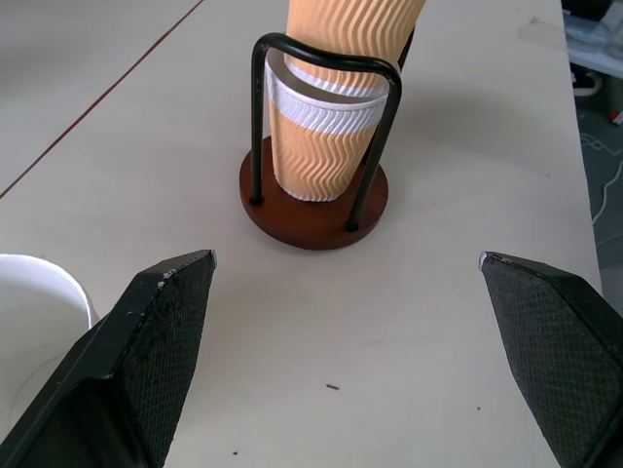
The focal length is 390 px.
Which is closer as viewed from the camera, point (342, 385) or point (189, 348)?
point (189, 348)

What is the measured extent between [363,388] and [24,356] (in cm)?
16.5

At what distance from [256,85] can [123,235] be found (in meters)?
0.121

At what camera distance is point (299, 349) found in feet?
0.667

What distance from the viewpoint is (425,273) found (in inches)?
9.39

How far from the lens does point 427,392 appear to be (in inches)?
7.86

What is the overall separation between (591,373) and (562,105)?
38.2 cm

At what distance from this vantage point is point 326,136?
0.196 metres

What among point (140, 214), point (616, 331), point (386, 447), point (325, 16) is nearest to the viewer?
point (616, 331)

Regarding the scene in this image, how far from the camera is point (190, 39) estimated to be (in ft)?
1.093

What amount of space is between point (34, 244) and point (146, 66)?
168 mm

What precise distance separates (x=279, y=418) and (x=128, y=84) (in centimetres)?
26.4

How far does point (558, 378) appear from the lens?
71 mm

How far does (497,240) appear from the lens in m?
0.260

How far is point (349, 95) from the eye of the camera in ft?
0.578

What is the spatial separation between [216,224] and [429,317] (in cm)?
13.9

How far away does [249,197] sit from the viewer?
0.243m

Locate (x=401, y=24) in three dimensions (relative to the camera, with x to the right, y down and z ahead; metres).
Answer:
(0.037, -0.086, 0.156)

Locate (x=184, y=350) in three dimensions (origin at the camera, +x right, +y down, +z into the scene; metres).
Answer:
(-0.026, 0.023, 0.078)

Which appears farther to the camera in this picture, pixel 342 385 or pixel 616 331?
pixel 342 385

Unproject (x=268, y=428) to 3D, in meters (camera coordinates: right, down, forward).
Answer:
(-0.020, 0.092, 0.181)

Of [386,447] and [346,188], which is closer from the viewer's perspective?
[386,447]

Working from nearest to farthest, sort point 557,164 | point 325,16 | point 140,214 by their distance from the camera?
point 325,16 → point 140,214 → point 557,164
